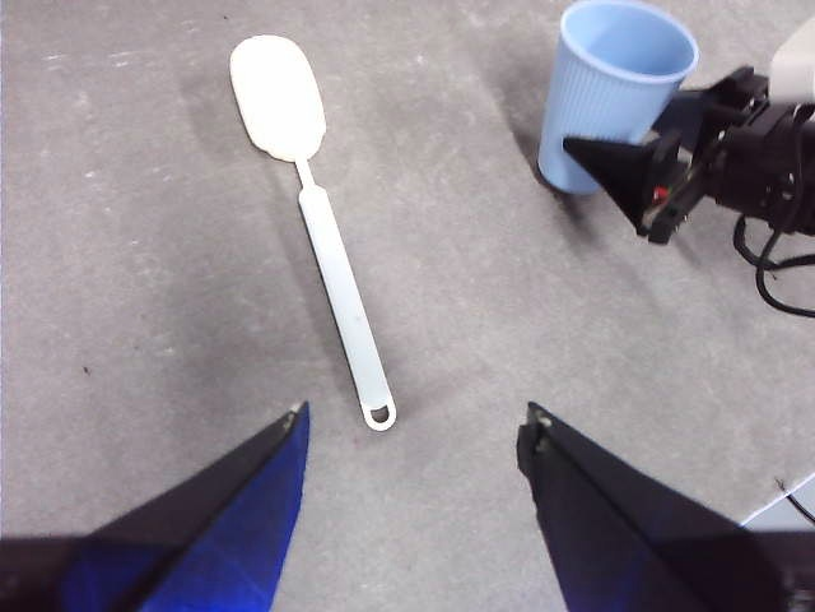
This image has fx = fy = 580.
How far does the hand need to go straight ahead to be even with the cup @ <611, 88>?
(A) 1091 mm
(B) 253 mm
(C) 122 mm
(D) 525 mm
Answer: B
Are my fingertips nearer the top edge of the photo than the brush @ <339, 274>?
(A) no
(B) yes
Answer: A
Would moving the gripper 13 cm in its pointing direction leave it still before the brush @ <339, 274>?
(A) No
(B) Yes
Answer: B
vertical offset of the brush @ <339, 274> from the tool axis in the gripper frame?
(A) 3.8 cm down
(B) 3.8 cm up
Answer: A
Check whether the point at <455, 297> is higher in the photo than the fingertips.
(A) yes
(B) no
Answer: A
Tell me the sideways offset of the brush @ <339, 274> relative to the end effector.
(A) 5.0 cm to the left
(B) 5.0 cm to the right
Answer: A
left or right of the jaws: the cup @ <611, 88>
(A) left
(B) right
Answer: B
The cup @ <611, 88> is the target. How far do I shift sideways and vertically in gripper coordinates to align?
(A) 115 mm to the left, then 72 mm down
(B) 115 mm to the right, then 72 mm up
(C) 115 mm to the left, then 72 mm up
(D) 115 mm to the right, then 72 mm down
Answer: B
